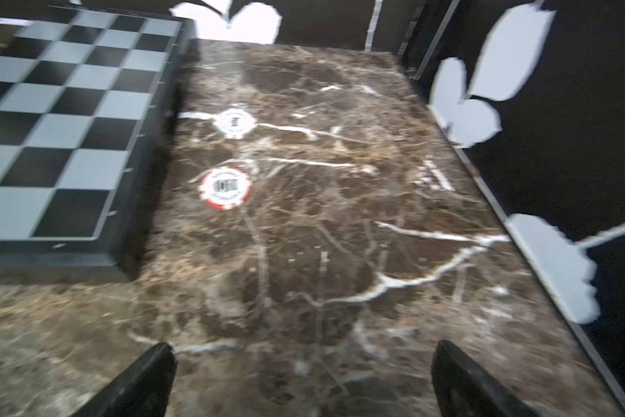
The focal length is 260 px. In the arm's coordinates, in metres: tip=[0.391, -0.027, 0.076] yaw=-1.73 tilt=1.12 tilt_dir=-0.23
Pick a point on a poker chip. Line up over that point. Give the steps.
Poker chip: at (225, 185)
Going straight down, the gripper lands at: (284, 373)
Gap right in the picture ≈ -0.053 m
Gap up in the picture ≈ 0.117 m
Picture right, in the arm's axes = (cos(yaw), sin(yaw)) = (cos(-1.73), sin(-1.73)) = (-0.159, -0.987)
Picture up, in the arm's axes = (-sin(yaw), cos(yaw)) = (0.987, -0.159)
Move = gap right × picture right + gap up × picture up = -0.053 × (-0.159, -0.987) + 0.117 × (0.987, -0.159) = (0.124, 0.034) m
Target = tip + move = (0.391, -0.027) + (0.124, 0.034) = (0.515, 0.007) m
Length of the move = √(0.124² + 0.034²) = 0.129 m
Lined up to begin with (within 0.02 m)? 0.129 ≥ 0.02, so no
